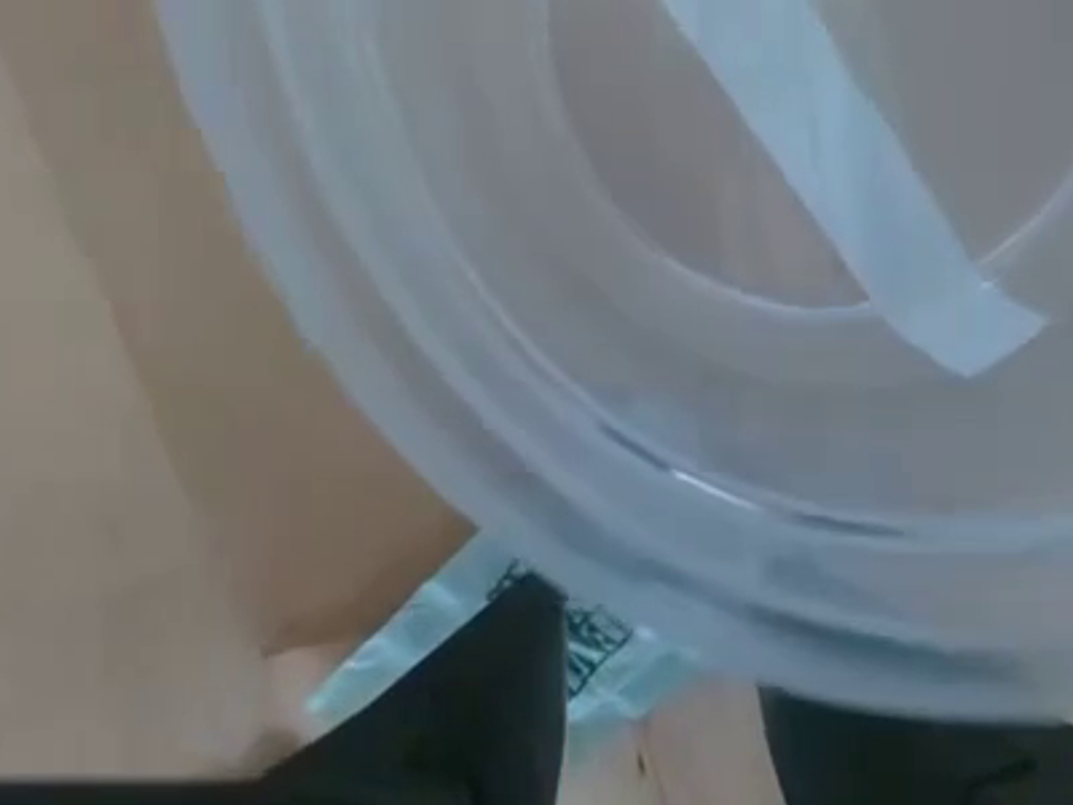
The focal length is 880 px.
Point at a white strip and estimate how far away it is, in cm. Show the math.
Position in the image: (749, 41)
Endpoints: (803, 203), (894, 136)
Size in the image = √((894 - 803)² + (203 - 136)²) = 113 px
True size ≈ 1.2 cm
Distance from the camera = focal length · true size / size in the image = 880 · 1.2 / 113 = 9.3 cm
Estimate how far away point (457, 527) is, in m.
0.110
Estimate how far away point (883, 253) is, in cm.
10.0
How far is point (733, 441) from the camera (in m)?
0.108
